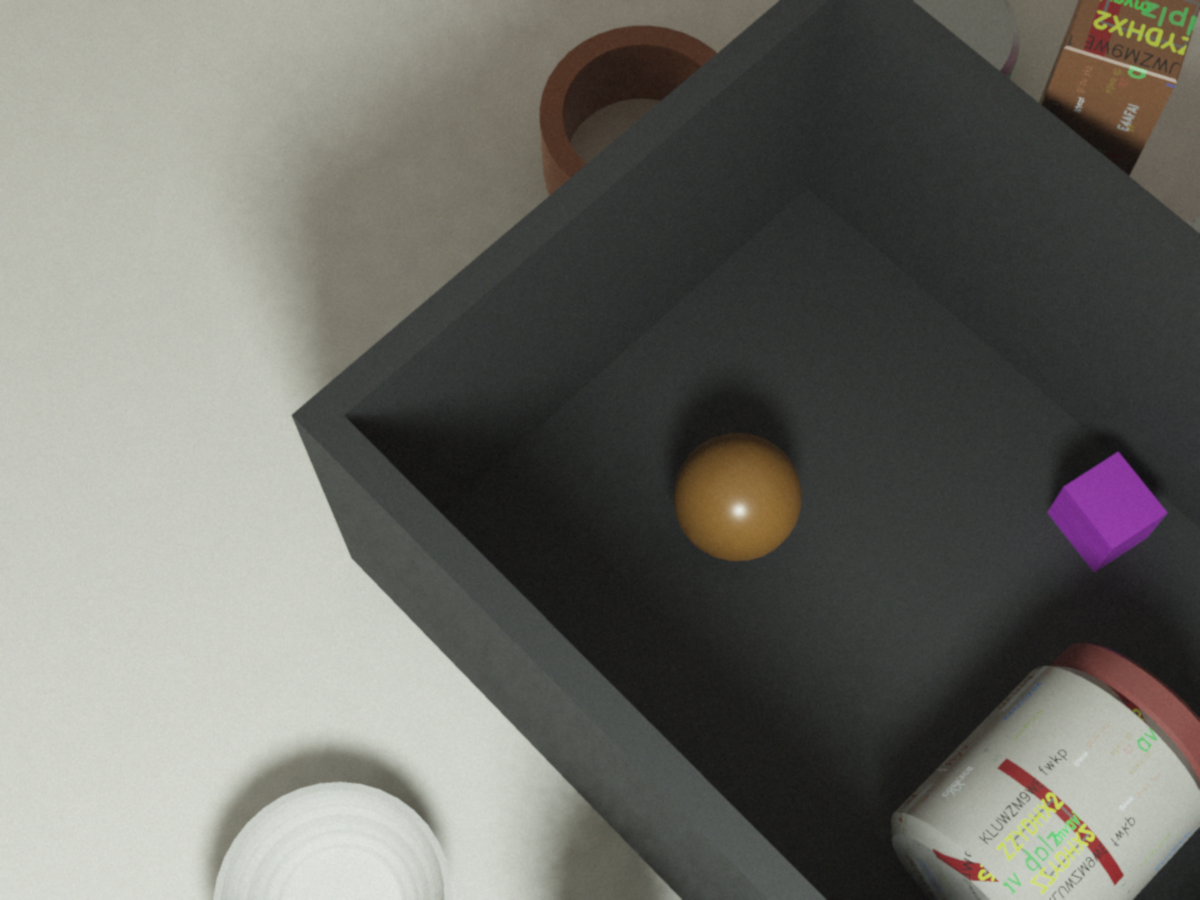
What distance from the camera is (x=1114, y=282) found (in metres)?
0.765

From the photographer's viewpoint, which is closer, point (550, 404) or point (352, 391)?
point (352, 391)

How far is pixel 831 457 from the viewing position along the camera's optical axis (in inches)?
34.17

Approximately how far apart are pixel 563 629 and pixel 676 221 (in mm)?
188

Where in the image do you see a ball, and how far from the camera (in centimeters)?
(737,497), 80.3 centimeters

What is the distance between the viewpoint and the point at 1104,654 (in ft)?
2.479

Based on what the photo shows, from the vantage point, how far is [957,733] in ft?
2.690

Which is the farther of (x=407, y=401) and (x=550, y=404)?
(x=550, y=404)

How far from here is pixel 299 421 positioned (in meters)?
0.696

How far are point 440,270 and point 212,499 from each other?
156mm

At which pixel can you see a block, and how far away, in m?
(1106, 511), 0.821 m

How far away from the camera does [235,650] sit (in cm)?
83.9

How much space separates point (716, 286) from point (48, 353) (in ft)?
1.052

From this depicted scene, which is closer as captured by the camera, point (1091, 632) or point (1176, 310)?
point (1176, 310)

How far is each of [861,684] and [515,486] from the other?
18.1 centimetres

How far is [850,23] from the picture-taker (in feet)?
2.568

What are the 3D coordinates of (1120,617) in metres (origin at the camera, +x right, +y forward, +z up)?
(0.233, 0.839, -0.075)

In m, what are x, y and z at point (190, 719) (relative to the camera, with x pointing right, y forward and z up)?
(-0.181, 0.828, -0.119)

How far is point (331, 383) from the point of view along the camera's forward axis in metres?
0.701
